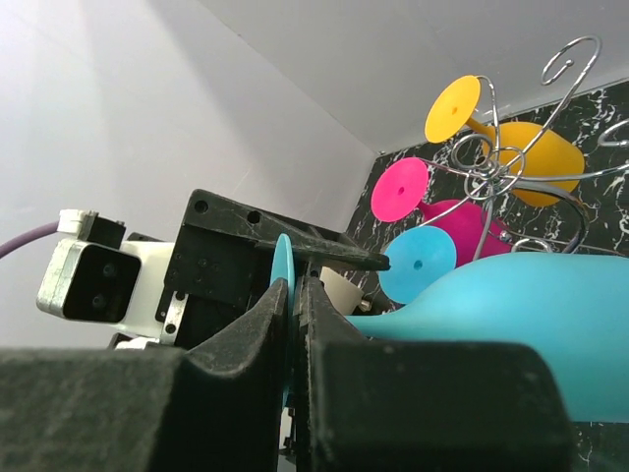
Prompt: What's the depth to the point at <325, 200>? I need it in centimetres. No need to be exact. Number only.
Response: 111

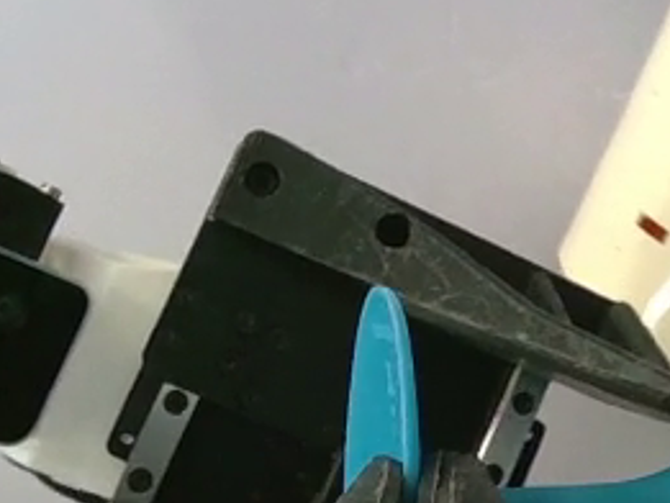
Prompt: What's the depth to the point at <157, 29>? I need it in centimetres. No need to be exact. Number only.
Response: 68

